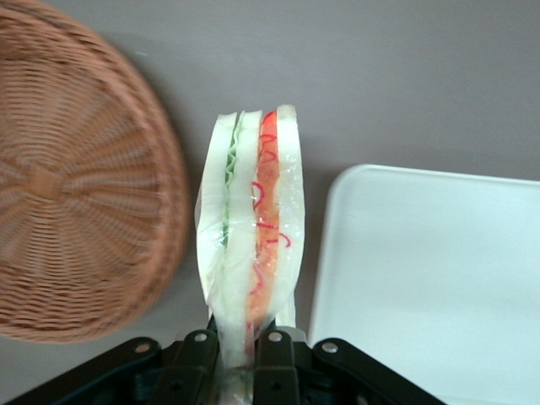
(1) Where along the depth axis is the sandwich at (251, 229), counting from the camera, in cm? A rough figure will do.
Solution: 15 cm
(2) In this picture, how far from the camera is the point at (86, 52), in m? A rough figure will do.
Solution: 0.23 m
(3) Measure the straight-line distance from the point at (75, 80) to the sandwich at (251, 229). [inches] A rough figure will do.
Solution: 9 in
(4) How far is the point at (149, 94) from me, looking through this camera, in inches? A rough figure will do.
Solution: 9 in
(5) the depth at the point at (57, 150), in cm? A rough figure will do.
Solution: 30 cm
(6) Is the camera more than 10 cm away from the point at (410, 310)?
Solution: yes
